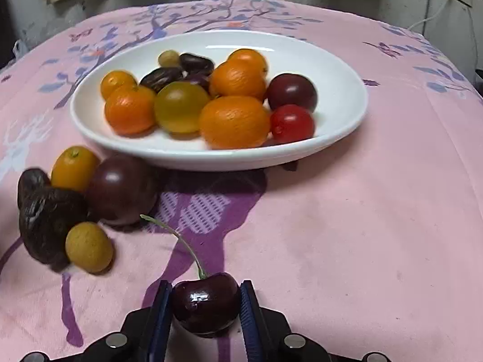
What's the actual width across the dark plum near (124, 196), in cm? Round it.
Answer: The true width of the dark plum near (124, 196) is 4 centimetres.
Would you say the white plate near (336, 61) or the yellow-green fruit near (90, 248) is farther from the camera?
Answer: Given the white plate near (336, 61) and the yellow-green fruit near (90, 248), the farther one from the lens is the white plate.
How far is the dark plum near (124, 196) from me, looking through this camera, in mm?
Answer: The camera is separated from the dark plum near (124, 196) by 141 millimetres.
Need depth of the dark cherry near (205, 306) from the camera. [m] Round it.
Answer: The camera sees the dark cherry near (205, 306) at a depth of 0.11 metres.
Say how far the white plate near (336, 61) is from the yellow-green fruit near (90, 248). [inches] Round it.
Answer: As the crow flies, the white plate near (336, 61) to the yellow-green fruit near (90, 248) is 11 inches.
